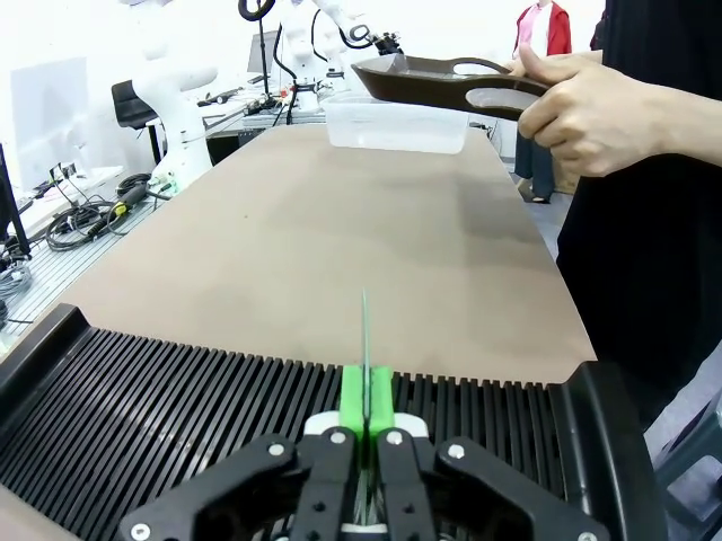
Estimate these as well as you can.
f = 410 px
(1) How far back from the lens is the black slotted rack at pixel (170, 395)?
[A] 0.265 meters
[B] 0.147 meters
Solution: [A]
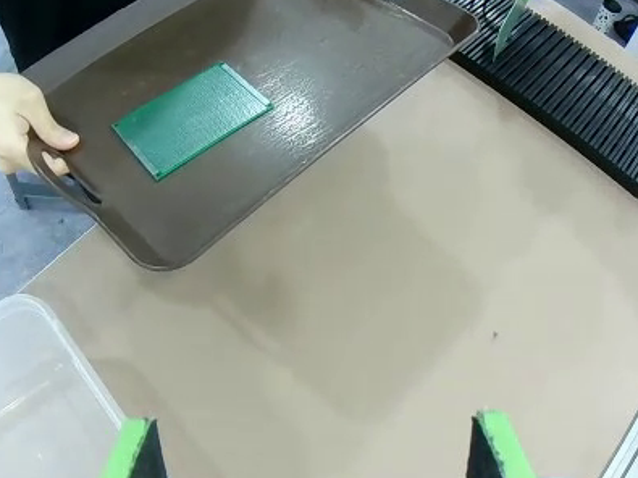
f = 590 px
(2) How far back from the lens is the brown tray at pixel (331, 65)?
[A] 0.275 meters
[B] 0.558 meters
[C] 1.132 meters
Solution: [B]
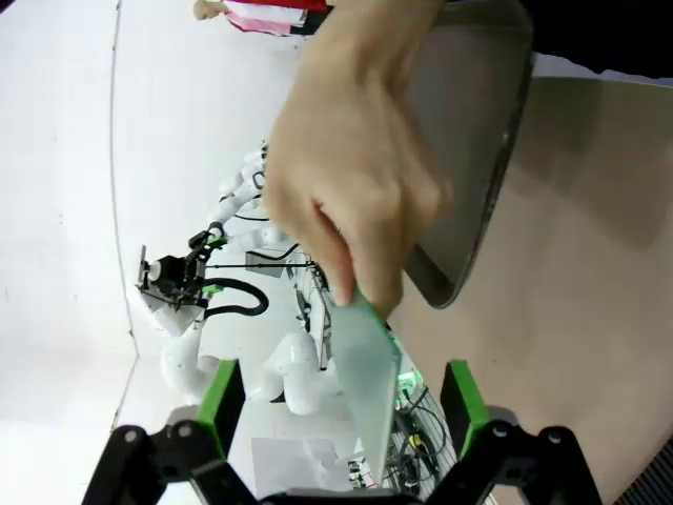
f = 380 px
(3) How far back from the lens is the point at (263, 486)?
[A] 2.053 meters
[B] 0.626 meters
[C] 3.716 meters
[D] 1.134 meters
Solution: [D]
